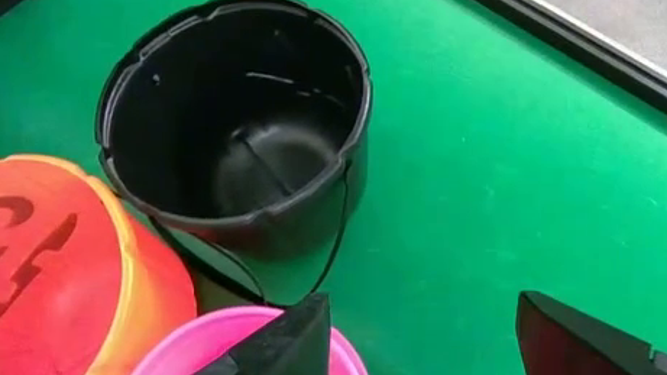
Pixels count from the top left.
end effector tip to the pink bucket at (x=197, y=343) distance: 223 millimeters.
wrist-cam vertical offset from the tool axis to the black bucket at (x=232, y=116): Up by 7 millimeters.
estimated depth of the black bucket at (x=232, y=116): 409 millimeters.
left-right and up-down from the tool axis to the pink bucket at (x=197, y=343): Left by 127 millimeters, down by 109 millimeters.
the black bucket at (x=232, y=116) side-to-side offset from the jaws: Left by 147 millimeters.
